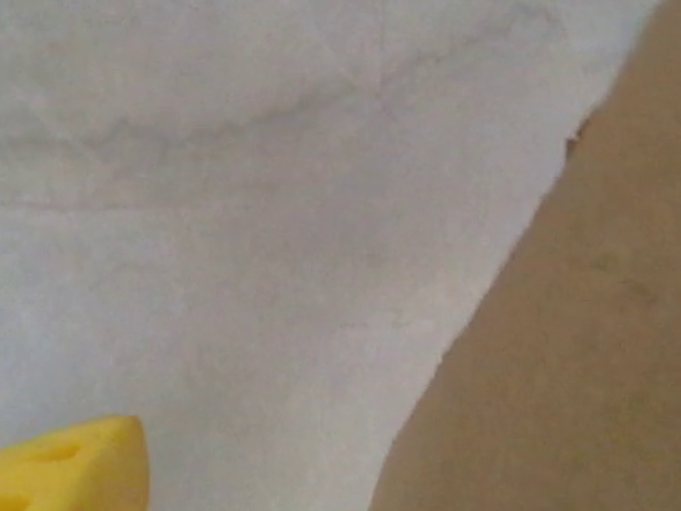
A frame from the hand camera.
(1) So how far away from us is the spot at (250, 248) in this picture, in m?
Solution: 0.178
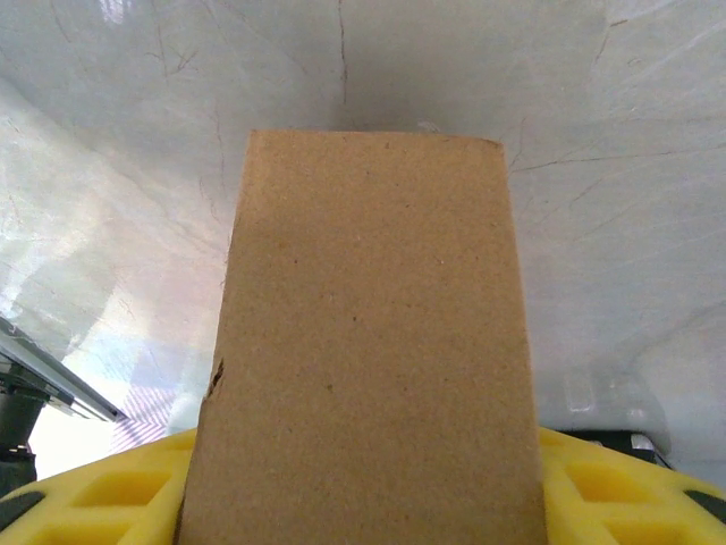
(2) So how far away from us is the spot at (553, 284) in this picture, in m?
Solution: 0.182
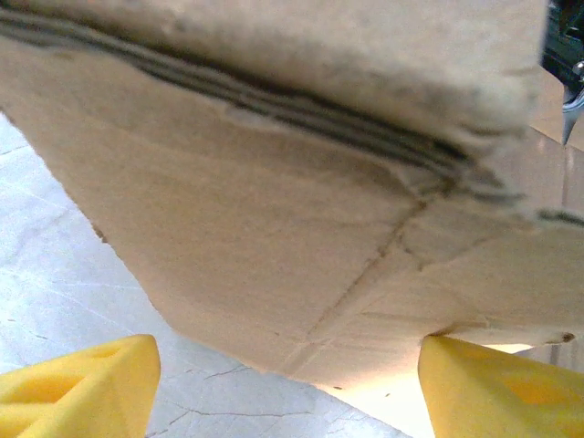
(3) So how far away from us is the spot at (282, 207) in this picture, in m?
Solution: 0.058
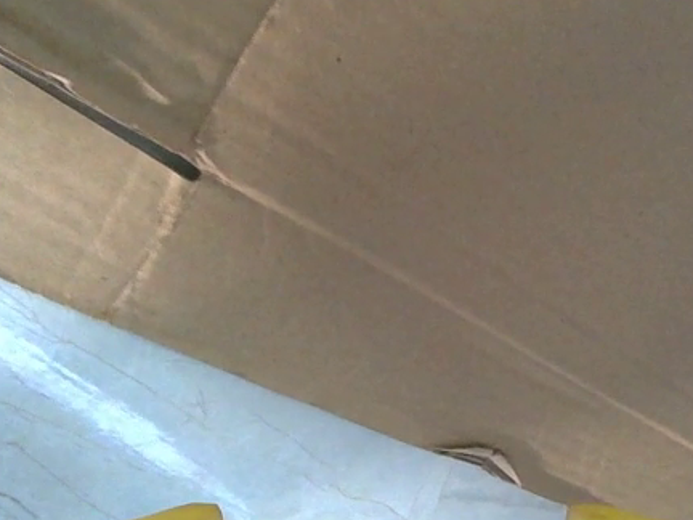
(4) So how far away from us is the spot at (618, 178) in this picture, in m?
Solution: 0.200
